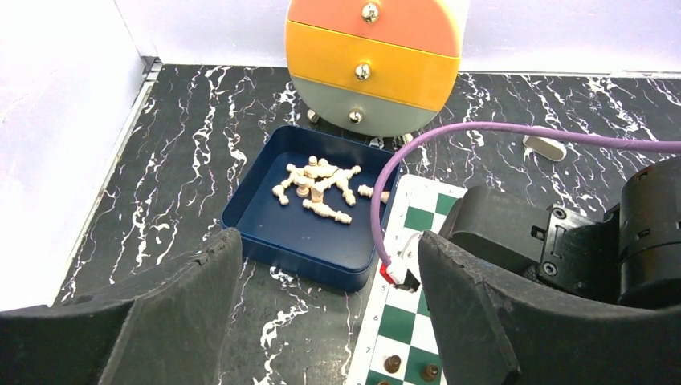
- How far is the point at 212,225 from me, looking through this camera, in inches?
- I'd say 18.0 in.
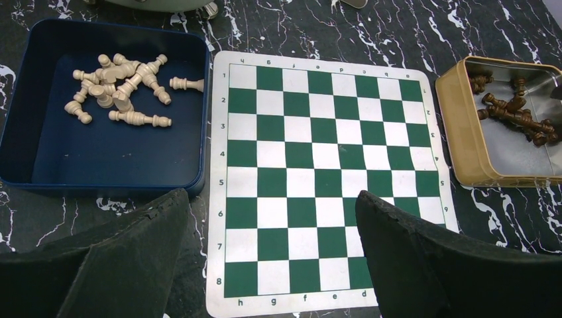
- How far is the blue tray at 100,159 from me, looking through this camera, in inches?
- I'd say 12.8 in.
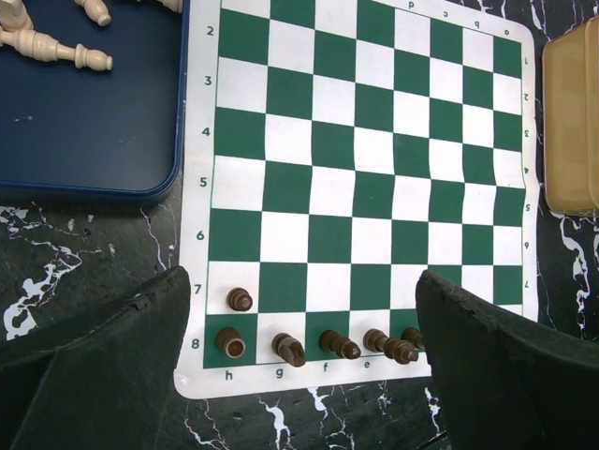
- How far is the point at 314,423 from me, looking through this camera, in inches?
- I'd say 12.0 in.
